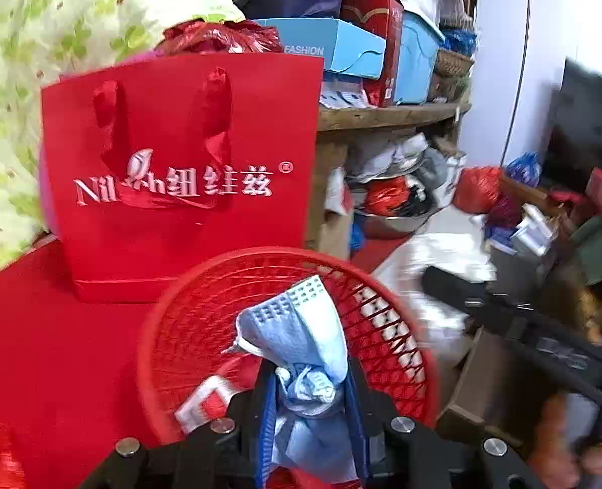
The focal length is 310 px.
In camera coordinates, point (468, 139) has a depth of 195.8 cm.
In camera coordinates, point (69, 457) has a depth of 20.5 cm.
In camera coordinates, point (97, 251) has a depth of 36.0 cm.
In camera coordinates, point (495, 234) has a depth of 152.8 cm.
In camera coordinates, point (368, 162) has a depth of 109.2 cm.
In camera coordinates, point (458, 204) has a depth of 180.4 cm.
